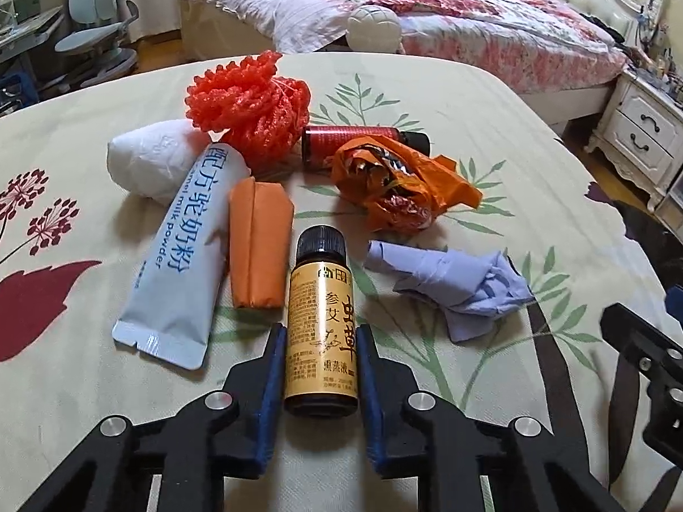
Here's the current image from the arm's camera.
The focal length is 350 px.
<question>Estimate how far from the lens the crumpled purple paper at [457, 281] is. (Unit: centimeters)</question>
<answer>12.3</answer>
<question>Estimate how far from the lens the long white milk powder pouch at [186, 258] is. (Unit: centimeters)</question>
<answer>12.6</answer>
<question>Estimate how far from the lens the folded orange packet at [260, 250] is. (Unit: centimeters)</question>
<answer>13.2</answer>
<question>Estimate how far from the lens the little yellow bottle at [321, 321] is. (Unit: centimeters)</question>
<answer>10.9</answer>
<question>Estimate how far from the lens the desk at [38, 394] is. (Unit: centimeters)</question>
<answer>10.0</answer>
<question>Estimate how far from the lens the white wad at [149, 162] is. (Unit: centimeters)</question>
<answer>14.1</answer>
